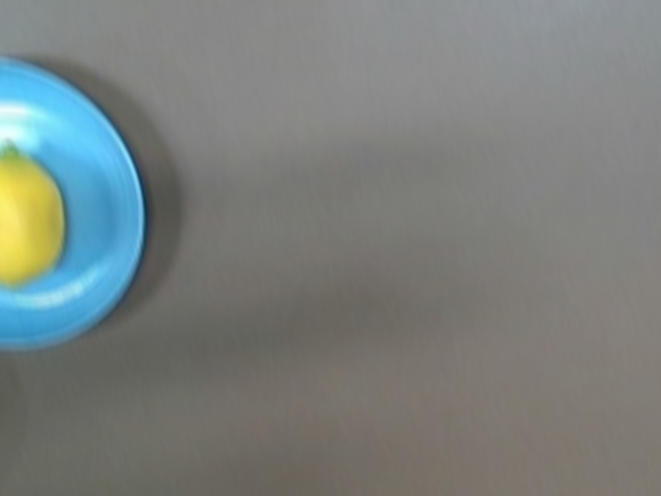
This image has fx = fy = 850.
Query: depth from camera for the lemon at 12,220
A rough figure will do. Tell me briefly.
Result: About 573 mm from the camera.
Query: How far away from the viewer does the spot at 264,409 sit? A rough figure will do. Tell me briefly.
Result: Depth: 642 mm.
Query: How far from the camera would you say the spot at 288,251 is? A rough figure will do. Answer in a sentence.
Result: I'd estimate 609 mm.
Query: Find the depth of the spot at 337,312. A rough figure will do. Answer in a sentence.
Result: I'd estimate 614 mm.
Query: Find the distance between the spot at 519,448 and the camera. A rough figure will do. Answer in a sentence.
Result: That's 617 mm.
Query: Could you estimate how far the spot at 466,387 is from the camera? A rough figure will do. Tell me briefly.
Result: Maybe 612 mm.
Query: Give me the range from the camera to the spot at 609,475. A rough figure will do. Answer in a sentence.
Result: It's about 611 mm away.
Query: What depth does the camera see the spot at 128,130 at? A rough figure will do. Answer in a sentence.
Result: It's about 606 mm away.
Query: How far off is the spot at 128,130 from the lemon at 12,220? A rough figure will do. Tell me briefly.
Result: 94 mm or so.
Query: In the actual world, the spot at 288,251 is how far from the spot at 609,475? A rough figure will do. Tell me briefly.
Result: Best guess: 287 mm.
